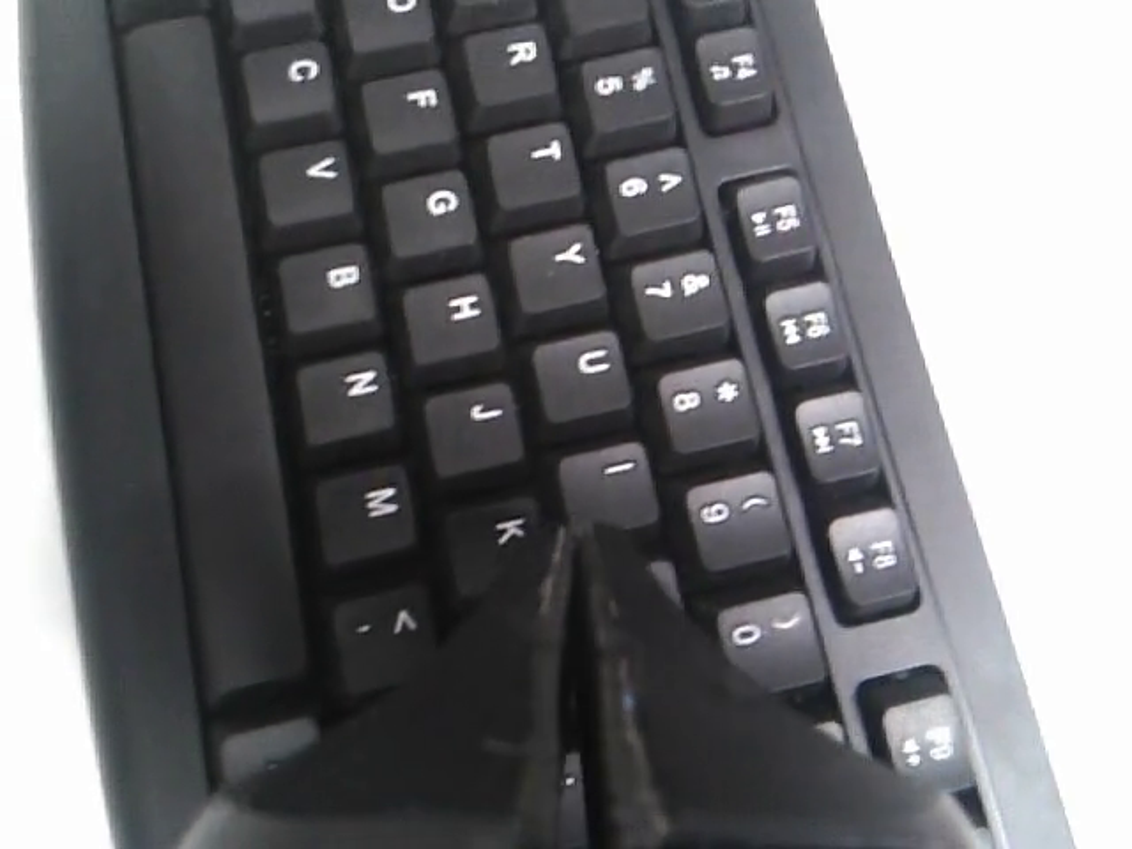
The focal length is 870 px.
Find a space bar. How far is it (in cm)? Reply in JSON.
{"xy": [241, 579], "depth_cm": 13.6}
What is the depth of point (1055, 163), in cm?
17.2
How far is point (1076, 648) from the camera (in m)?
0.158
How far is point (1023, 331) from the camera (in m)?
0.166
